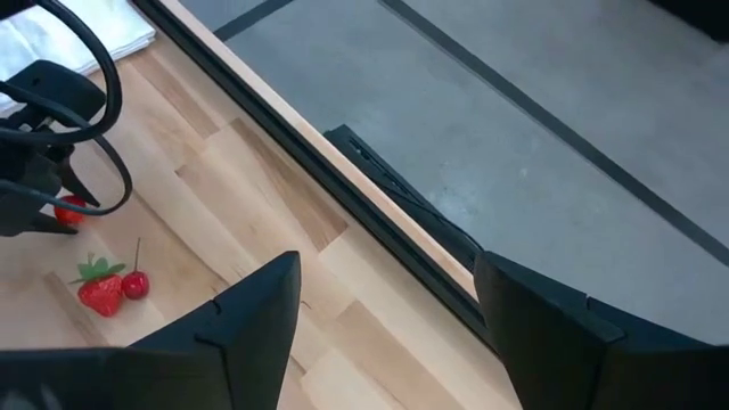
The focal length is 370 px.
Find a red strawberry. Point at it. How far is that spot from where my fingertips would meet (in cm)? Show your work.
Where the fingertips would meet: at (399, 266), depth ≈ 10.9 cm
Red strawberry: at (99, 292), depth ≈ 29.6 cm
Forward = object depth - fingertip depth = 29.6 - 10.9 = 18.7 cm
Right of the fingertips ≈ -22.3 cm
Down from the fingertips ≈ 5.3 cm
Straight-line distance = sqrt(forward^2 + right^2 + down^2) = sqrt(18.7^2 + (-22.3)^2 + 5.3^2) = 29.6 cm
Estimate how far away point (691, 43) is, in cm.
178.5
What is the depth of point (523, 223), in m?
1.326
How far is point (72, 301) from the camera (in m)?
0.315
